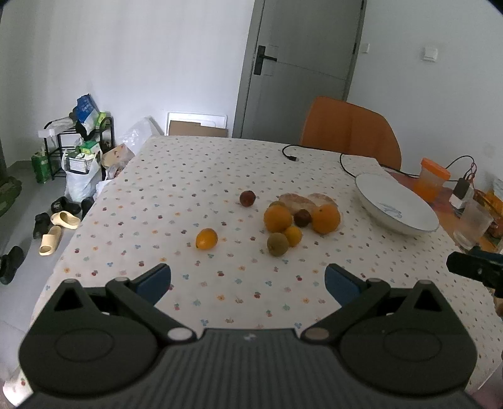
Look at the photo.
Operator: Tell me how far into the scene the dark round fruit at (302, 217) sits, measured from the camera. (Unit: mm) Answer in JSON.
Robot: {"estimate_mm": 326}
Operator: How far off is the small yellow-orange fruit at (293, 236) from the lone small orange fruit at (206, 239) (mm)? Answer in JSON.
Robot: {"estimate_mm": 106}
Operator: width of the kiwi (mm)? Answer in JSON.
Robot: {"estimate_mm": 26}
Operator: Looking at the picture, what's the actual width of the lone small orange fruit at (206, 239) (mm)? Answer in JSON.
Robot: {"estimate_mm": 26}
